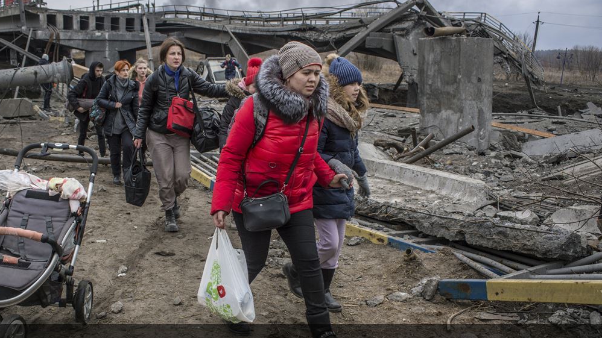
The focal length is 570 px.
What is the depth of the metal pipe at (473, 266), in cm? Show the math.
Edges: (452, 251), (495, 278)
Real span ~ 40.0 cm
Apparent span = sqrt((495 - 452)**2 + (278 - 251)**2) = 51 px
Distance from the camera = focal length * real span / apparent span = 570 * 40.0 / 51 = 447.1 cm
